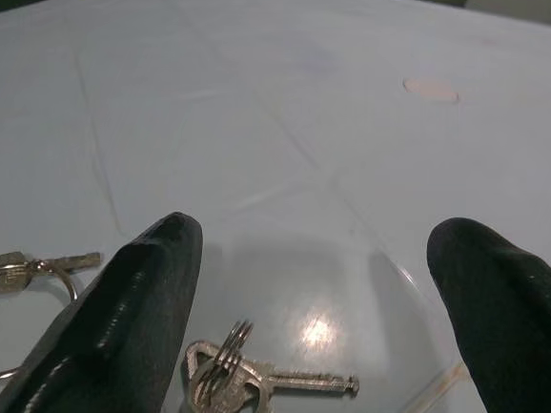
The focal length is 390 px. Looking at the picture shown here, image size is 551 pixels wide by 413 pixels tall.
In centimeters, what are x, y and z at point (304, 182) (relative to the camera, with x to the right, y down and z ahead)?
(1.5, -1.2, 19.7)

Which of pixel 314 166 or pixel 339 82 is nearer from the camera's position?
pixel 314 166

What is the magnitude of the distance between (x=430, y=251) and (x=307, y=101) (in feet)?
0.624

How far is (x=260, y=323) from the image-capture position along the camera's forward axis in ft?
0.429

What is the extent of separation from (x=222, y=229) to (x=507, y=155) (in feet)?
0.650

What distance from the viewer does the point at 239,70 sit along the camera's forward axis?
0.299 m

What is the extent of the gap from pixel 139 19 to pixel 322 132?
23.3 cm

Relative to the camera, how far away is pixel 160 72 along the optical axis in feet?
0.911

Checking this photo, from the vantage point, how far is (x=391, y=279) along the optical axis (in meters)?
0.154

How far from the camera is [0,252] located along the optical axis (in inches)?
5.49

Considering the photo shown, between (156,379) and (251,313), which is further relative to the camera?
(251,313)

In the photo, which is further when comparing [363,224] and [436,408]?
[363,224]

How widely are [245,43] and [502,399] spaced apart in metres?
0.340

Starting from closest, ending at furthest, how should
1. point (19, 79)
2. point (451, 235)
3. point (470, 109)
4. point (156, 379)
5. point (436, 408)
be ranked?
point (156, 379) → point (451, 235) → point (436, 408) → point (19, 79) → point (470, 109)

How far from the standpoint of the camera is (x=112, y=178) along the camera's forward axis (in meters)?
0.181

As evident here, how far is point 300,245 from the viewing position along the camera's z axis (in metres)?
0.163

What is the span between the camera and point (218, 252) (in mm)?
154

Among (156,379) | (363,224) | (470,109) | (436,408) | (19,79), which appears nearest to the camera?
(156,379)

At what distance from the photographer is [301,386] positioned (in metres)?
0.116

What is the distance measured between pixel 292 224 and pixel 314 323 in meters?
0.051

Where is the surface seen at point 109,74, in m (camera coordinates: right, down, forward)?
(-0.112, -0.089, 0.263)

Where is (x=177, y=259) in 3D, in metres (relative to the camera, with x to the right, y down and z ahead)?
(-0.020, 0.011, 0.079)
